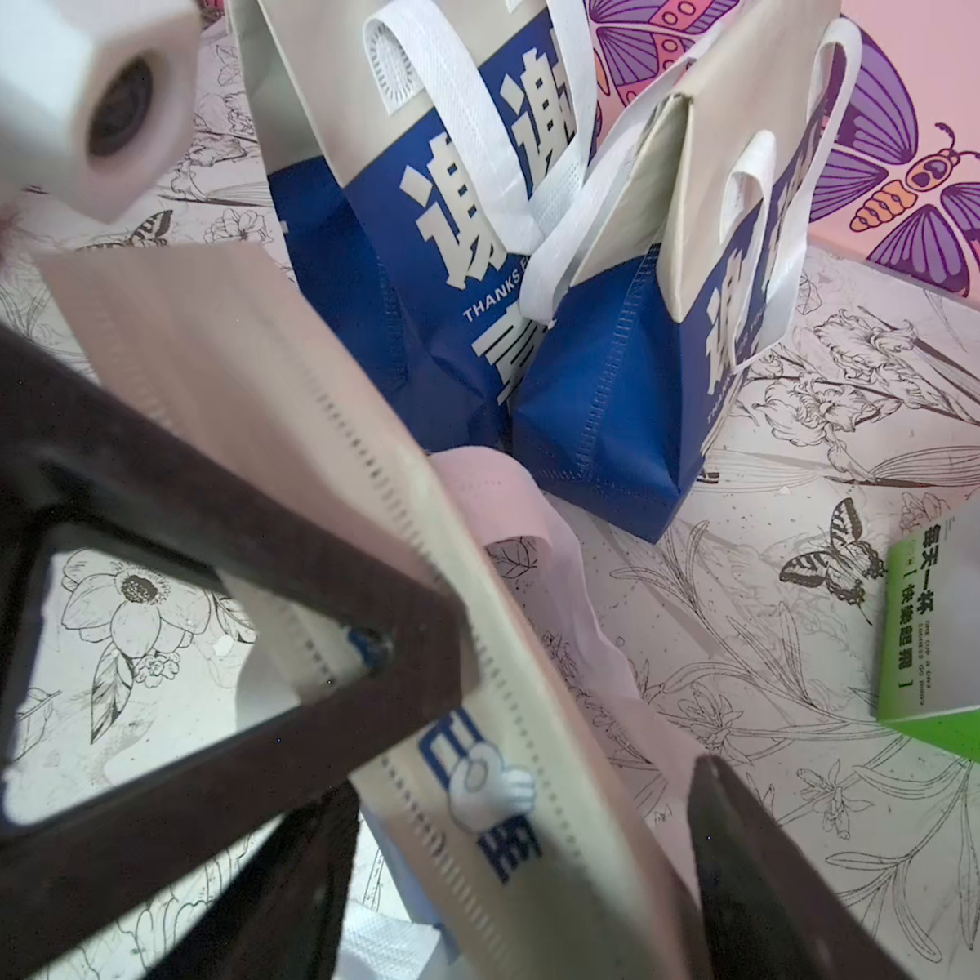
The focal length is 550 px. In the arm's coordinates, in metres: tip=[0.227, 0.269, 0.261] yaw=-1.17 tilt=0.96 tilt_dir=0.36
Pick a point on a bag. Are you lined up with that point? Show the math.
Bag: at (680, 267)
Where the gripper would land if lowered vertically: (526, 795)
Error right in the picture ≈ 0.056 m
Error up in the picture ≈ 0.158 m
Picture right, in the arm's axes = (cos(yaw), sin(yaw)) = (cos(-1.17), sin(-1.17)) = (0.390, -0.921)
Picture up, in the arm's axes = (-sin(yaw), cos(yaw)) = (0.921, 0.390)
Move = error right * picture right + error up * picture up = 0.056 * (0.390, -0.921) + 0.158 * (0.921, 0.390) = (0.167, 0.010) m
Target = tip + move = (0.227, 0.269) + (0.167, 0.010) = (0.394, 0.279) m
Length of the move = sqrt(0.167^2 + 0.010^2) = 0.167 m
Lined up (within 0.02 m)? 0.167 >= 0.02, so no
